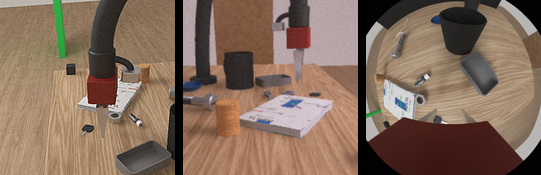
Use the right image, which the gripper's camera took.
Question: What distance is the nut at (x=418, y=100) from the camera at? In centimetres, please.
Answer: Looks like 16.3 centimetres.

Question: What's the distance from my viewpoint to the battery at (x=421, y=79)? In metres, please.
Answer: About 0.154 metres.

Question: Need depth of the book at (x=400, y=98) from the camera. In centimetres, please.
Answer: It's about 15.6 centimetres away.

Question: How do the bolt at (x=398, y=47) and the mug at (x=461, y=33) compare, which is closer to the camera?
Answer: Looks like the mug.

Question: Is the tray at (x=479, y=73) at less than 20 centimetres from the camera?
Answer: Yes

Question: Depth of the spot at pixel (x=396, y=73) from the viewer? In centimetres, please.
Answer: It's about 16.7 centimetres away.

